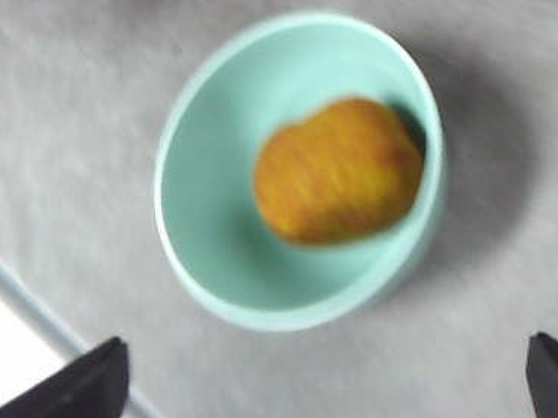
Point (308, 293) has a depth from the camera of 27.7 centimeters.
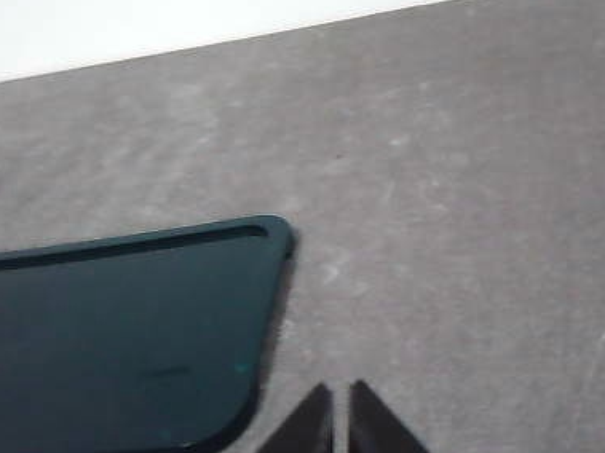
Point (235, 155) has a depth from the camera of 49.8 centimeters.
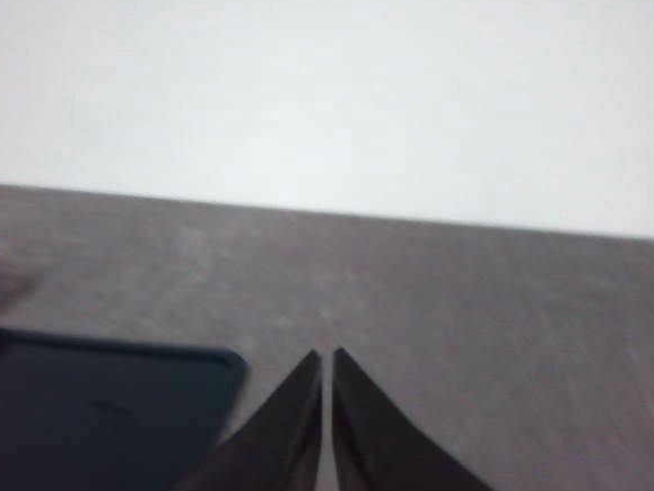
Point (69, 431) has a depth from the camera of 34.2 centimeters.
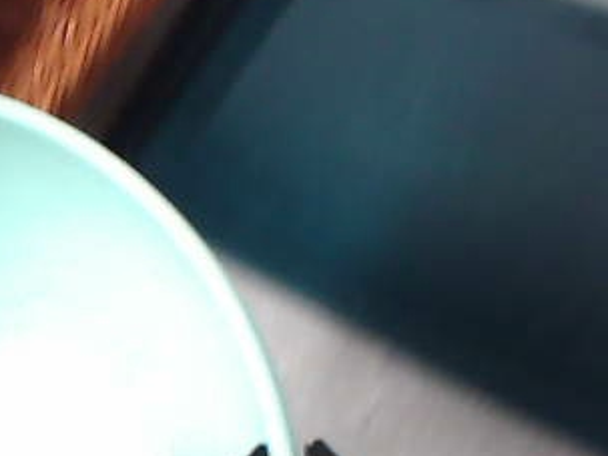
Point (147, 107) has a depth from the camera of 37.7 centimeters.
